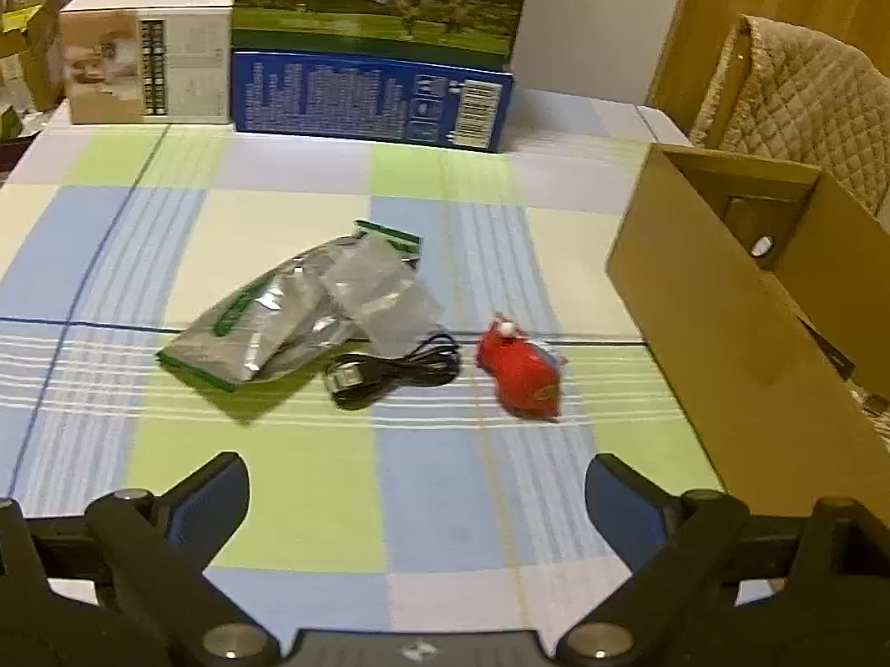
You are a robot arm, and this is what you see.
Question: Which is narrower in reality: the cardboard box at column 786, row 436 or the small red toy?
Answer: the small red toy

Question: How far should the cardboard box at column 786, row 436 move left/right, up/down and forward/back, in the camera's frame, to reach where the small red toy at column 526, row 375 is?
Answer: 5.9 in left; 1.3 in up; 2.6 in forward

